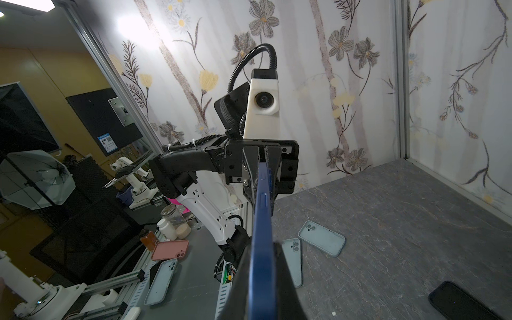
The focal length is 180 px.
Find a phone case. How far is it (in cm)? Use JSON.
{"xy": [328, 240], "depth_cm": 61.0}
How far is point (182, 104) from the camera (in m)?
0.731
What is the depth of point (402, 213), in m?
0.598
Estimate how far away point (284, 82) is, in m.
0.719
